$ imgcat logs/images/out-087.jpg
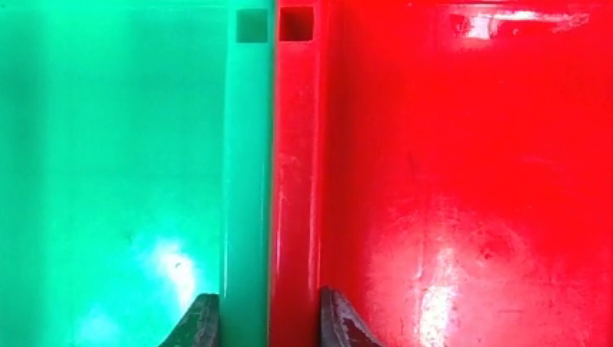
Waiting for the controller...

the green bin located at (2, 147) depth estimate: 8.4 inches.
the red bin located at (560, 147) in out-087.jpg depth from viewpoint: 7.8 inches.
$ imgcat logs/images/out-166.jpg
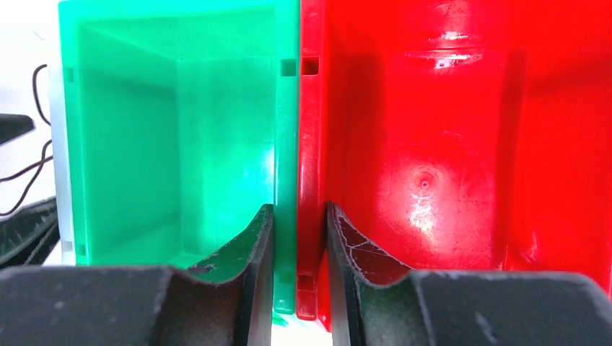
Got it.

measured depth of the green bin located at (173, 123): 8.4 inches.
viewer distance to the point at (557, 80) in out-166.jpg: 6.1 inches.
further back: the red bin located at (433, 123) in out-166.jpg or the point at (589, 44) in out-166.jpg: The red bin located at (433, 123) in out-166.jpg.
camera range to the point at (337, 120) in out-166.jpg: 6.2 inches.
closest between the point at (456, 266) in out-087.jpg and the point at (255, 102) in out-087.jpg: The point at (255, 102) in out-087.jpg.
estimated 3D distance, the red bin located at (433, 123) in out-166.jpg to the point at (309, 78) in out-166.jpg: 3.8 inches.
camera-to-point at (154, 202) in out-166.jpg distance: 7.9 inches.
